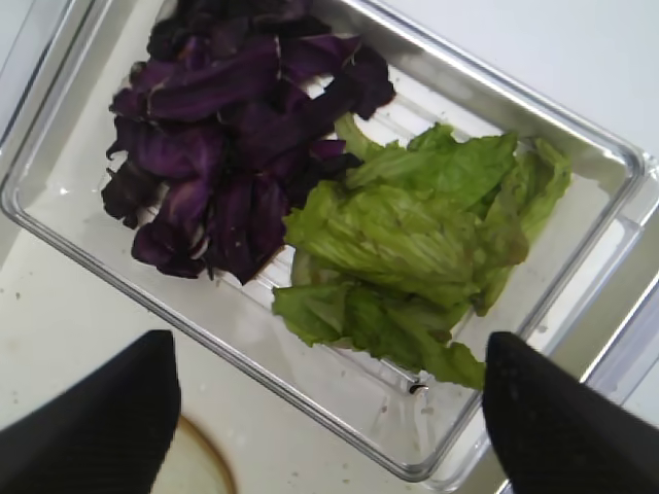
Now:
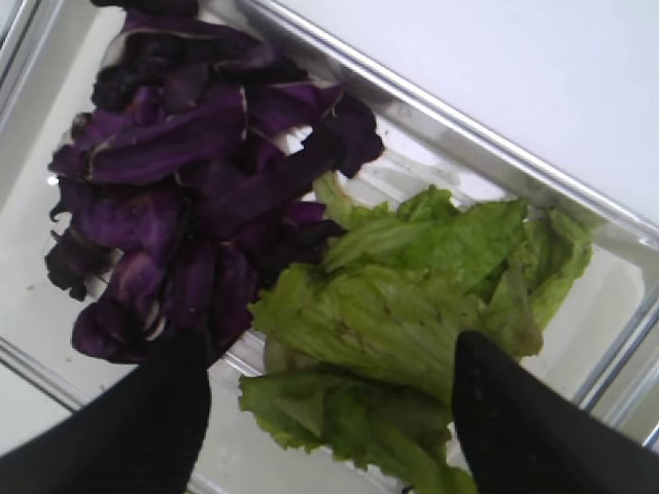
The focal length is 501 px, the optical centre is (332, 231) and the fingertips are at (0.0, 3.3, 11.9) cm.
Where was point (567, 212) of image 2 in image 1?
[550, 141]
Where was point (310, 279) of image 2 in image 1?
[334, 194]
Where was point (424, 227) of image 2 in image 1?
[430, 155]
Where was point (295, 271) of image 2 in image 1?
[321, 188]
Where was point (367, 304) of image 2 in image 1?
[381, 218]
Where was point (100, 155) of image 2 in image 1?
[156, 95]
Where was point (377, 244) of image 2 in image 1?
[390, 169]
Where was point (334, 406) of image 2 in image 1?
[353, 303]
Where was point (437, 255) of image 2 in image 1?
[440, 179]
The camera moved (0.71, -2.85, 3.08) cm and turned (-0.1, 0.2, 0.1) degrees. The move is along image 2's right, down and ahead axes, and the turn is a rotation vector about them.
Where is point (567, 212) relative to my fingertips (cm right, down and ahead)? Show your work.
Same point in image 1: (550, 141)
Lens distortion: small
With the camera's turn undone = (550, 141) rotated by (0.1, -0.2, -0.1) degrees = (548, 140)
Shift in y = 140 − 212 = -72 px
Pixels from centre = 140 − 231 = -91 px
Depth = (focal length × move down − pixels from centre × move ahead) ÷ shift = (501 × (-2.85) − (-91) × 3.08) ÷ (-72) = (-1427.85 − (-280.28)) ÷ (-72) = -1147.57 ÷ (-72) = 15.9 cm
Right of the camera = (x − centre x) × depth ÷ focal length = (567 − 332) × 15.9 ÷ 501 = 7.5 cm
Down from the camera = (y − centre y) × depth ÷ focal length = (212 − 231) × 15.9 ÷ 501 = -0.6 cm
From the fingertips = (right, down, depth) − fingertips = (7.5, -0.6, 15.9) − (0.0, 3.3, 11.9) = (7.5, -3.9, 4.0) cm
Between the fingers? no
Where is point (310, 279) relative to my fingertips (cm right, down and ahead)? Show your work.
Same point in image 1: (334, 194)
Lens distortion: small
With the camera's turn undone = (334, 194) rotated by (0.1, -0.2, -0.1) degrees = (332, 193)
Shift in y = 193 − 279 = -86 px
Pixels from centre = 193 − 231 = -38 px
Depth = (focal length × move down − pixels from centre × move ahead) ÷ shift = (501 × (-2.85) − (-38) × 3.08) ÷ (-86) = (-1427.85 − (-117.04)) ÷ (-86) = -1310.81 ÷ (-86) = 15.2 cm
Right of the camera = (x − centre x) × depth ÷ focal length = (310 − 332) × 15.2 ÷ 501 = -0.7 cm
Down from the camera = (y − centre y) × depth ÷ focal length = (279 − 231) × 15.2 ÷ 501 = 1.5 cm
From the fingertips = (right, down, depth) − fingertips = (-0.7, 1.5, 15.2) − (0.0, 3.3, 11.9) = (-0.7, -1.8, 3.3) cm
Between the fingers? no
